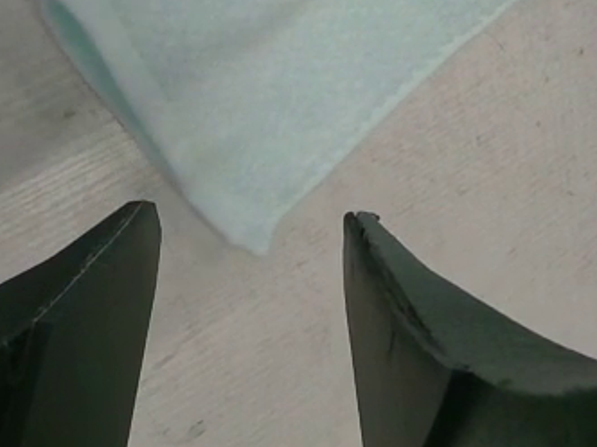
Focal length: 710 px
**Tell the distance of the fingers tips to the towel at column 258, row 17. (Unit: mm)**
108 mm

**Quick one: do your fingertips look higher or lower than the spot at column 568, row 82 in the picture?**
lower

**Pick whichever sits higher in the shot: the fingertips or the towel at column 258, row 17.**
the towel at column 258, row 17

